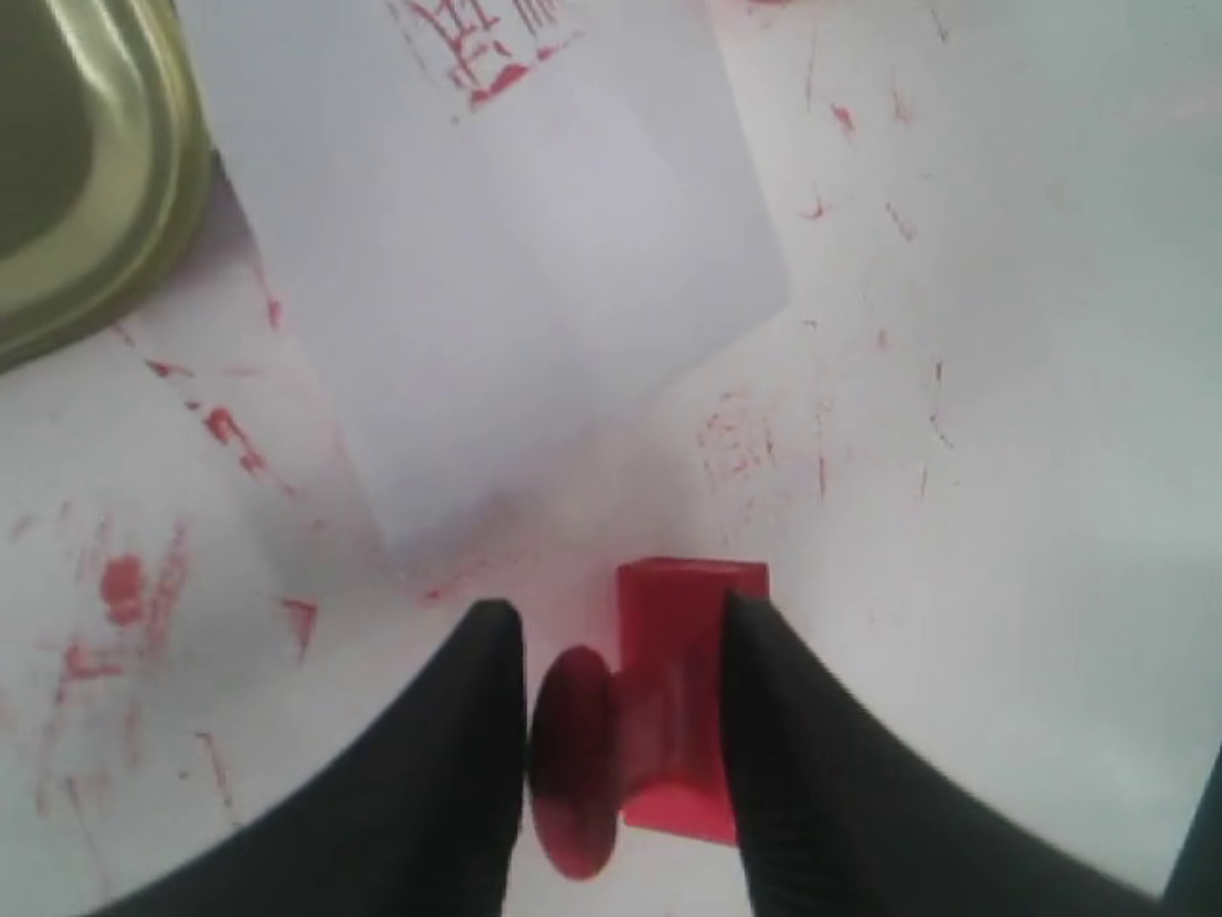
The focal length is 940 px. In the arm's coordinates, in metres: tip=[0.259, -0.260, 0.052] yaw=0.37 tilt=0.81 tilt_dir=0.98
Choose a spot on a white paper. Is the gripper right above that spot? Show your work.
White paper: at (499, 287)
Where the gripper would land: (586, 658)
Offset right in the picture ≈ 0.001 m
Offset up in the picture ≈ 0.053 m
Picture right, in the arm's axes = (cos(yaw), sin(yaw)) = (cos(0.37), sin(0.37)) = (0.932, 0.362)
Picture up, in the arm's axes = (-sin(yaw), cos(yaw)) = (-0.362, 0.932)
Move = offset right × picture right + offset up × picture up = 0.001 × (0.932, 0.362) + 0.053 × (-0.362, 0.932) = (-0.018, 0.050) m
Target = tip + move = (0.259, -0.260) + (-0.018, 0.050) = (0.241, -0.210) m
Distance to move = √((-0.018)² + 0.050²) = 0.053 m
Lined up (within 0.02 m)? 0.053 ≥ 0.02, so no
